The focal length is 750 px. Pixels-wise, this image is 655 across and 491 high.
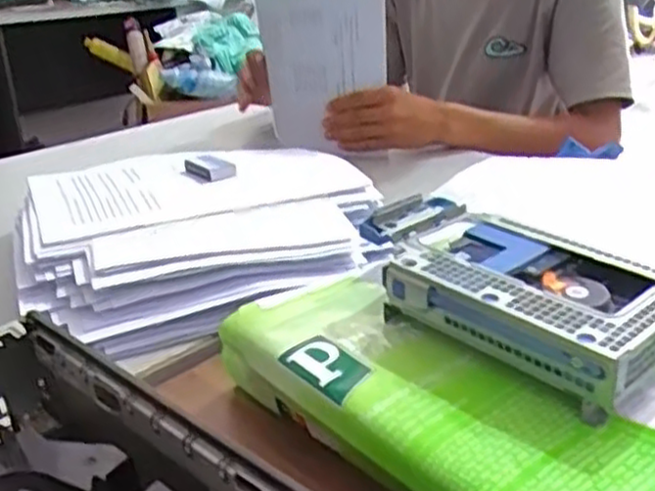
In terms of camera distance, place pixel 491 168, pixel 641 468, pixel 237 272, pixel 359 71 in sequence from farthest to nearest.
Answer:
pixel 359 71, pixel 491 168, pixel 237 272, pixel 641 468

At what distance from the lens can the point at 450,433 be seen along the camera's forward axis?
386 millimetres

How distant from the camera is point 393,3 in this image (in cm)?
134.4

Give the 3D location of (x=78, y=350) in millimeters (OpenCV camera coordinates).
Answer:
(-130, 55, 398)

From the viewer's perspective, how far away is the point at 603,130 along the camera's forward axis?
1.09 metres

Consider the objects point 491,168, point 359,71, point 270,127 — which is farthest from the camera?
point 270,127

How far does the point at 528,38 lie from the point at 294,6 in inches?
15.58

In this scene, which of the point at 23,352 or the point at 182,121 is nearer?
the point at 23,352

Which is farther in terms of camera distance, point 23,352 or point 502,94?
point 502,94

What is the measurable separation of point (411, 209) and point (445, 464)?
7.94 inches

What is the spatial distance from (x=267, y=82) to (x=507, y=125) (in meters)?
0.41

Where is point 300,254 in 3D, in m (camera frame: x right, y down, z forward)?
(-0.023, 0.008, 0.630)

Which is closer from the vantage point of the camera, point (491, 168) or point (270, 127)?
point (491, 168)

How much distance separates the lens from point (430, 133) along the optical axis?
1.02m

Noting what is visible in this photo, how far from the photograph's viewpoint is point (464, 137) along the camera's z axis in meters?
1.03

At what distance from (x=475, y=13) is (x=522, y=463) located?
3.322ft

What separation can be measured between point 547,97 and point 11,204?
2.837 ft

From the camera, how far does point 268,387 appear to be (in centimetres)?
46.9

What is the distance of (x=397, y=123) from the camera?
1022 mm

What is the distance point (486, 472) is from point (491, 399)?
5.8 cm

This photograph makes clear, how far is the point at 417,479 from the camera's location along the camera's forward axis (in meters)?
0.37

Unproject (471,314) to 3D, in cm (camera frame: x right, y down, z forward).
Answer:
(8.2, 3.9, 42.6)

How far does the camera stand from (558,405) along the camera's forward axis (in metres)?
0.40
